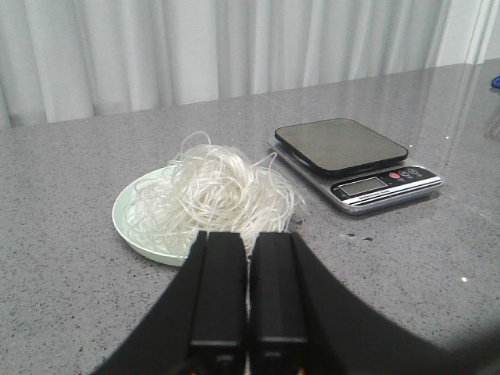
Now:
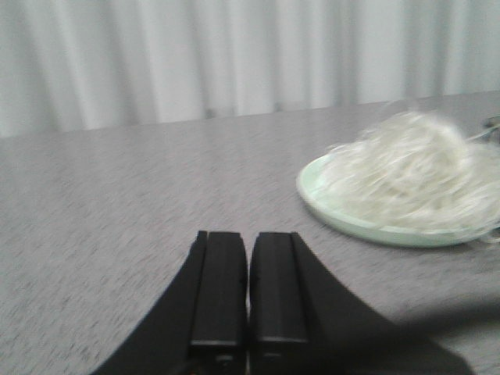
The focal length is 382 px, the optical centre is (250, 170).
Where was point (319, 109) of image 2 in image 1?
[138, 114]
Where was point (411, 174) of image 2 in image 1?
[208, 205]
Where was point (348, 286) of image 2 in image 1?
hidden
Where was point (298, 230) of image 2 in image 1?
[113, 266]
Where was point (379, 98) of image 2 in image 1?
[195, 99]
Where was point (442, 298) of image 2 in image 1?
hidden
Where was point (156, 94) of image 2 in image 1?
out of view
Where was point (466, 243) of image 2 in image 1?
hidden
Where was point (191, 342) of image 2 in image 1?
on the gripper
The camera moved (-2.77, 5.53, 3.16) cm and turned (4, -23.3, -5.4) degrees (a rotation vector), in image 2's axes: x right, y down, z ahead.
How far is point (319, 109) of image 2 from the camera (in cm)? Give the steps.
In image 1: (138, 114)
Lens distortion: small
With the camera's turn undone = (138, 114) rotated by (-4, 23.3, 5.4) degrees = (301, 140)
Disparity in y = 140 - 109 = 31 px
Pixels from centre = 140 - 170 = -30 px
Depth = (focal length * move down - pixels from centre * move ahead) / disparity = (382 * 5.53 - (-30) * 3.16) / 31 = (2112.46 - (-94.8)) / 31 = 2207.26 / 31 = 71.2 cm
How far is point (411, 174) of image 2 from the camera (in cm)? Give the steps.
In image 1: (208, 205)
Lens distortion: small
With the camera's turn undone = (208, 205) rotated by (-4, 23.3, 5.4) degrees = (362, 238)
Disparity in y = 238 - 174 = 64 px
Pixels from centre = 238 - 170 = 68 px
Depth = (focal length * move down - pixels from centre * move ahead) / disparity = (382 * 5.53 - 68 * 3.16) / 64 = (2112.46 - 214.88) / 64 = 1897.58 / 64 = 29.6 cm
